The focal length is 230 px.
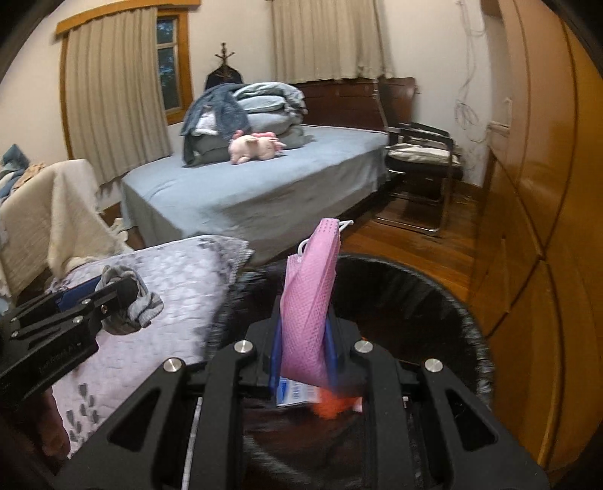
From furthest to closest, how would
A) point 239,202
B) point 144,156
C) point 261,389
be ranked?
point 144,156
point 239,202
point 261,389

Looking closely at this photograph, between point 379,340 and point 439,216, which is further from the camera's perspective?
point 439,216

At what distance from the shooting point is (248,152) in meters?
1.163

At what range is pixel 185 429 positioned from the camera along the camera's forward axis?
0.050 m

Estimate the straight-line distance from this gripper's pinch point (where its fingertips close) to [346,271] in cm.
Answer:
23.7

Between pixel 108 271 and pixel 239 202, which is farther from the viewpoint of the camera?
pixel 239 202

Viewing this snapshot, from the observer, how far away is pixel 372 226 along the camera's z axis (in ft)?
4.624

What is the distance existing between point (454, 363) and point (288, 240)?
840 mm

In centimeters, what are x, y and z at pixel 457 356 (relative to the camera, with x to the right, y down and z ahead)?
(19.6, 13.9, 22.3)

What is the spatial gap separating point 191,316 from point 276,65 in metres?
3.039

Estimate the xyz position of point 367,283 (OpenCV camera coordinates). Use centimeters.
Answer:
(10.1, 5.7, 35.5)

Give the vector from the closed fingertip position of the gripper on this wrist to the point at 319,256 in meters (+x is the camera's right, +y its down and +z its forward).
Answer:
(0.007, -0.032, -0.016)

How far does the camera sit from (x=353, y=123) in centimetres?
208.3

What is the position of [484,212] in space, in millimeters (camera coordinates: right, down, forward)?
(1087, -213, 1061)

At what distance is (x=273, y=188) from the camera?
2.874 feet

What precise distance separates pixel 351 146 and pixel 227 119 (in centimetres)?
80.1

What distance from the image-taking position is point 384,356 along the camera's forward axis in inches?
2.81

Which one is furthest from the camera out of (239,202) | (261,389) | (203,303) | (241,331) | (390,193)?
(390,193)

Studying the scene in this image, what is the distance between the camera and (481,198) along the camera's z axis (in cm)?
143.8

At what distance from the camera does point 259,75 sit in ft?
7.887

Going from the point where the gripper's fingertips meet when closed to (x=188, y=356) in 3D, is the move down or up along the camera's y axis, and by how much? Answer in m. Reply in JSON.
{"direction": "down", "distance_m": 0.098}

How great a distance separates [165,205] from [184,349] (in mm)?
763

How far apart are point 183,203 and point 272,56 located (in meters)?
2.667

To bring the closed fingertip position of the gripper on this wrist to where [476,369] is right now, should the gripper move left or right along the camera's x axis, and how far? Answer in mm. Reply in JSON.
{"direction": "right", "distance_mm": 189}

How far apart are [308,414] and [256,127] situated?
4.652 feet

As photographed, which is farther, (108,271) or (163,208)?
(163,208)

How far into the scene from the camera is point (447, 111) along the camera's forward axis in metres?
1.485
